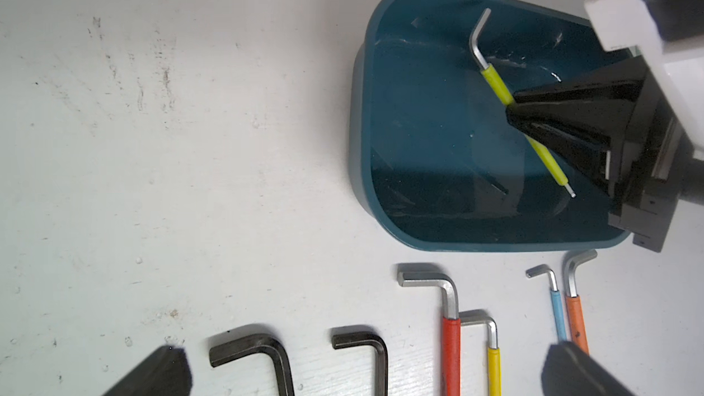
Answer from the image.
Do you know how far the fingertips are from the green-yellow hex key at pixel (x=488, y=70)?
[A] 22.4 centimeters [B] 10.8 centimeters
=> [A]
